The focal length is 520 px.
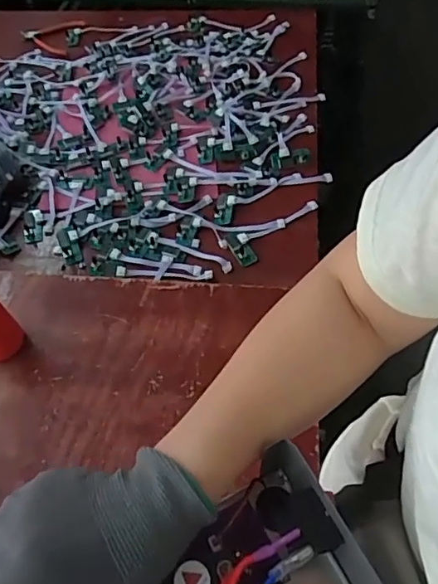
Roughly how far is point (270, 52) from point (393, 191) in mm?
803

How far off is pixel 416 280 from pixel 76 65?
0.917 meters

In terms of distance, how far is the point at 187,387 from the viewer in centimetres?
53.4

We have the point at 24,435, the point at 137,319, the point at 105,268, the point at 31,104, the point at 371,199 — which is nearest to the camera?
the point at 371,199

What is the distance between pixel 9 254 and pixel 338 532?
617 millimetres

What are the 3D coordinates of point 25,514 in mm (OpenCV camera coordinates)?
(-102, 116, 275)

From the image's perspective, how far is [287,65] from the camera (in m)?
0.972

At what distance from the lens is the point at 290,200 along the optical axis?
783mm

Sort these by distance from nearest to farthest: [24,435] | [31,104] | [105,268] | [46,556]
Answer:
1. [46,556]
2. [24,435]
3. [105,268]
4. [31,104]

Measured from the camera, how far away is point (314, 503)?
300 millimetres

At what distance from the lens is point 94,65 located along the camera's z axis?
38.91 inches

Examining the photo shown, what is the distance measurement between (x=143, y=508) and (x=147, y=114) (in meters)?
0.738

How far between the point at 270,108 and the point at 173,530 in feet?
2.523

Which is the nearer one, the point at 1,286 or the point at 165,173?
the point at 1,286

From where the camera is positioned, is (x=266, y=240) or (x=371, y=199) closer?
(x=371, y=199)

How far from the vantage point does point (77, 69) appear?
98.8 centimetres

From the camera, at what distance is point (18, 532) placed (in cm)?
26.7

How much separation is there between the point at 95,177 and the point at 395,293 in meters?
0.622

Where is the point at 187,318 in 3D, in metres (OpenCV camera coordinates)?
(-0.035, 0.028, 0.576)

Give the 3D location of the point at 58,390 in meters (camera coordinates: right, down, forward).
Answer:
(-0.166, 0.100, 0.536)

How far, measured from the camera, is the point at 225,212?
0.770m

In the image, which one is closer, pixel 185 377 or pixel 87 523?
pixel 87 523

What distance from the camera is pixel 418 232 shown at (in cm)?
27.6
